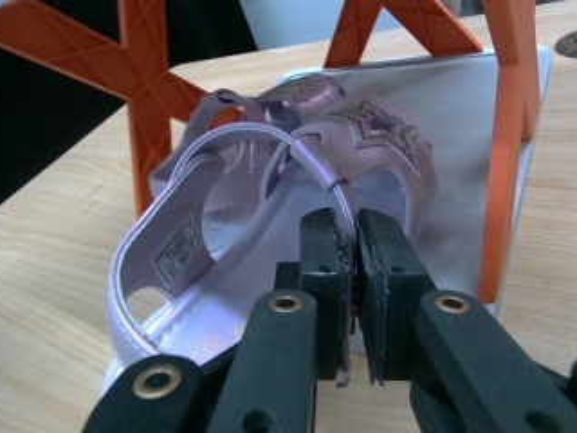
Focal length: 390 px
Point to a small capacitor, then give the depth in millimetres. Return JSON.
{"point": null, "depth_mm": null}

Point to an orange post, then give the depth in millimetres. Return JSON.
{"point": [507, 154], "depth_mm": 139}

